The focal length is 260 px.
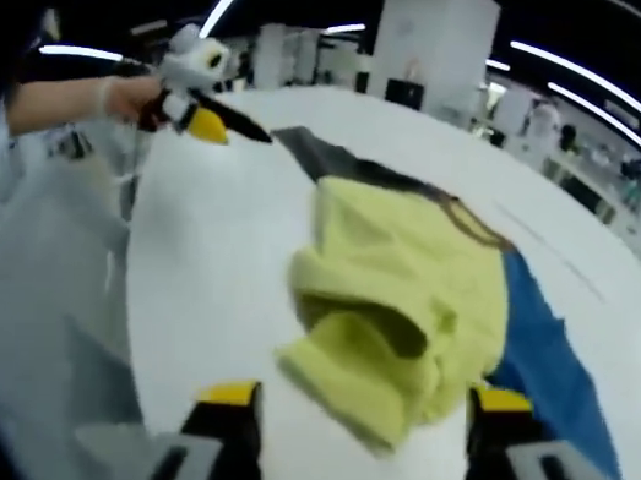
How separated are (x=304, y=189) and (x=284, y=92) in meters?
1.21

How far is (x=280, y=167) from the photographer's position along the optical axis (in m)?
0.43

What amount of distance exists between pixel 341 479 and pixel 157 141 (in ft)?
2.63

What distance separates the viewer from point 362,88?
3042 millimetres

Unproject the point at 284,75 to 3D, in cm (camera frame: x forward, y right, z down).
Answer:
(471.7, -89.6, -357.2)

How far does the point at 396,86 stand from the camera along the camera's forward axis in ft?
7.43

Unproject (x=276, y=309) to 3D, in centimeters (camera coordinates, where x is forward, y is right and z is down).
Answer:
(20.8, -3.8, 5.7)

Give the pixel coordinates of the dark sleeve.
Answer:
(324,153)

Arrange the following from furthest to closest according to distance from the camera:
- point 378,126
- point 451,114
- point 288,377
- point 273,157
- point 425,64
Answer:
point 451,114 > point 425,64 > point 378,126 > point 273,157 > point 288,377

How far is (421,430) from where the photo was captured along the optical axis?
129mm

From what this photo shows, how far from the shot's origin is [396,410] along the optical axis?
136mm

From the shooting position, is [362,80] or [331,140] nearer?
[331,140]

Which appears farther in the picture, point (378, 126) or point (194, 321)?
point (378, 126)

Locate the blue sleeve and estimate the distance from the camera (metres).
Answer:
(550, 354), 0.162 metres

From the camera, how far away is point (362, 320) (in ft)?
0.58

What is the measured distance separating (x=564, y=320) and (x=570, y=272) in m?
0.16

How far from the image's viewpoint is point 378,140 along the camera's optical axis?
61.2 centimetres

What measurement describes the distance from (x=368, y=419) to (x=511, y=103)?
263.6 centimetres

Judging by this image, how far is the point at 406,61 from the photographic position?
7.415ft
